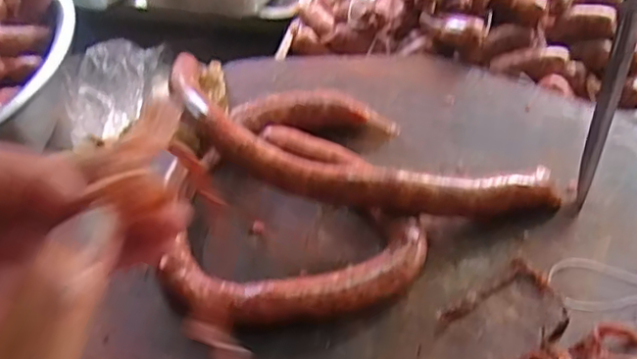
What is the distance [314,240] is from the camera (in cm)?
39.9

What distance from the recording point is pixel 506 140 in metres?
0.465

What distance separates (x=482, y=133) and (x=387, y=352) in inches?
7.93

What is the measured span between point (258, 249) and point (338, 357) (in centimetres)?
8.7

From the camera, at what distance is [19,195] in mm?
173

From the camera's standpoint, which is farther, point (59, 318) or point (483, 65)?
point (483, 65)

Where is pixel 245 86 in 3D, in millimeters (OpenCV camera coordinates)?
(-59, -75, 514)

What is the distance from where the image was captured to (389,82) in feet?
1.689

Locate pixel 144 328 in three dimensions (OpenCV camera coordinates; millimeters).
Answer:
(-97, 83, 352)

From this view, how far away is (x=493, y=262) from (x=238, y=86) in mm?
248

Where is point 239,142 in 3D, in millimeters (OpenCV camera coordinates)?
(-50, -23, 397)

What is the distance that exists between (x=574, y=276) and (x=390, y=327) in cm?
11.8

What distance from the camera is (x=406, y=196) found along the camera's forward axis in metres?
0.376

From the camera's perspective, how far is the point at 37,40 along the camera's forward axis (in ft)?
1.837

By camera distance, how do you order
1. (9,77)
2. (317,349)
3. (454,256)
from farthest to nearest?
(9,77) → (454,256) → (317,349)

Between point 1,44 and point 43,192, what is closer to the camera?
point 43,192

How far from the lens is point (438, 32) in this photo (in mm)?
549

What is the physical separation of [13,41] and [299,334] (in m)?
0.377

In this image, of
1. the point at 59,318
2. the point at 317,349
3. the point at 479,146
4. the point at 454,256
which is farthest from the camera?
the point at 479,146

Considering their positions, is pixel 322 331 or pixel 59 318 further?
pixel 322 331

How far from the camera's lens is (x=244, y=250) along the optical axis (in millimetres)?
388

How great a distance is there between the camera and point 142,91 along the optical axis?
619 mm

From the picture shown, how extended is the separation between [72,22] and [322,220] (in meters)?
0.309
